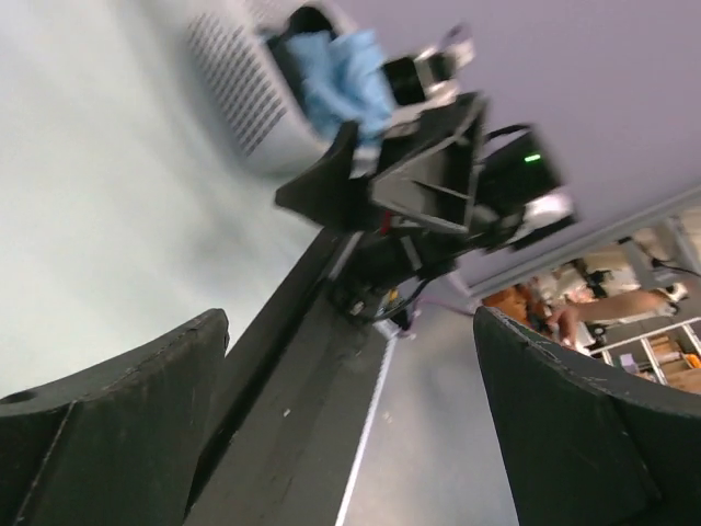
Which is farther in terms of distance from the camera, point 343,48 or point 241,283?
point 343,48

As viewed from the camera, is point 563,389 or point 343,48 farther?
point 343,48

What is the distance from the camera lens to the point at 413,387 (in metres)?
0.543

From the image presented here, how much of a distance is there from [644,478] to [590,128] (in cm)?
76.2

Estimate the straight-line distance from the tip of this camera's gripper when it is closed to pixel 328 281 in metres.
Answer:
0.345

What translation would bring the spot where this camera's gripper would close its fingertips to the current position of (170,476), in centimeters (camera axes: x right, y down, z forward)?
(-4.3, 3.4, -4.5)

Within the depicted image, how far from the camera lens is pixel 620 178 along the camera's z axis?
2.347 ft

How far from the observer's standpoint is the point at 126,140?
1.165 ft

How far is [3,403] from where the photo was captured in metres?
0.071

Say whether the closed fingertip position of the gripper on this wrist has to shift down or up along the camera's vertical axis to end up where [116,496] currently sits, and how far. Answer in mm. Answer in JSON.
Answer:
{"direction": "down", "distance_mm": 27}

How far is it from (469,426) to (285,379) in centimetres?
35.3

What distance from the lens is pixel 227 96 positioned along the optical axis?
0.444 metres

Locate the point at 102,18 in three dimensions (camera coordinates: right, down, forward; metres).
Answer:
(-0.233, -0.230, 0.393)

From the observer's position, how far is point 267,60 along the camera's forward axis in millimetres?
399

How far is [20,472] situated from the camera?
5.9cm

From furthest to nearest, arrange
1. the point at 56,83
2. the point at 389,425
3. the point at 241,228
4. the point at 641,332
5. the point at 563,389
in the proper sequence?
1. the point at 641,332
2. the point at 389,425
3. the point at 241,228
4. the point at 56,83
5. the point at 563,389

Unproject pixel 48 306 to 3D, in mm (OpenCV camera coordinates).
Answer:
(-185, 24, 256)

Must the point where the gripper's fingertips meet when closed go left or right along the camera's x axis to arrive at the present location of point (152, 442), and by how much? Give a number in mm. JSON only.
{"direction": "left", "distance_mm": 43}

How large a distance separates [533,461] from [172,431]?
0.288ft

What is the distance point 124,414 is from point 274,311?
0.326 metres

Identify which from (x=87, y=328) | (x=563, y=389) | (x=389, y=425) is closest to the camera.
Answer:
(x=563, y=389)

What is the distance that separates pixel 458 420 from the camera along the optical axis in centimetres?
59.7

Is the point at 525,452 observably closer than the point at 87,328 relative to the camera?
Yes

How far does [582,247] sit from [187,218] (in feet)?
2.226

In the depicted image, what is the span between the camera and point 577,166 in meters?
0.725

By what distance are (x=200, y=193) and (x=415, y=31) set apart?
1.642 ft

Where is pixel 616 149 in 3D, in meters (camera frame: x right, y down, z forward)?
(0.431, -0.192, 0.697)
